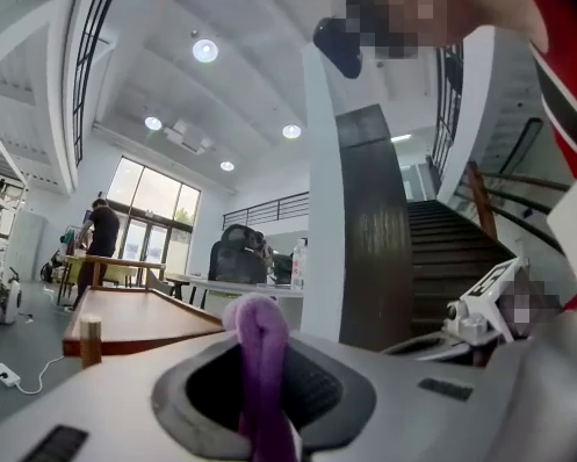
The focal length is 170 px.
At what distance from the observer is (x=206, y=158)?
18.898ft

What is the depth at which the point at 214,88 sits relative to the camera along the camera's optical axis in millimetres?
3762

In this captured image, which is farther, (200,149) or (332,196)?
(200,149)

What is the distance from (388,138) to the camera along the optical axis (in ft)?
1.338

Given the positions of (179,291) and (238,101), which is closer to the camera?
(179,291)

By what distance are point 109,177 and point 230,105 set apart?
13.468ft

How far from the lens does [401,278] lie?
32.2 centimetres

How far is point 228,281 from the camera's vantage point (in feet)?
3.385

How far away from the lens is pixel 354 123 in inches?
18.50

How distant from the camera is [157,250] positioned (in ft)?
15.453

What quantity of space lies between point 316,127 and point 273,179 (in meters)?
5.669

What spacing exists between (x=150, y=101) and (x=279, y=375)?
20.925ft

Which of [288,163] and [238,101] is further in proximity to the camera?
[288,163]

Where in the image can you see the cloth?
[262,397]

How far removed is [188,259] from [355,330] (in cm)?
628.9

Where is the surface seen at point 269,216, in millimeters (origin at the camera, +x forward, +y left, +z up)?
(5653, 594, 478)

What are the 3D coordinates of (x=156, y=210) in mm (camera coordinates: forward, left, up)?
(4820, 4376, 771)

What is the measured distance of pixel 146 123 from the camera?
11.307 ft
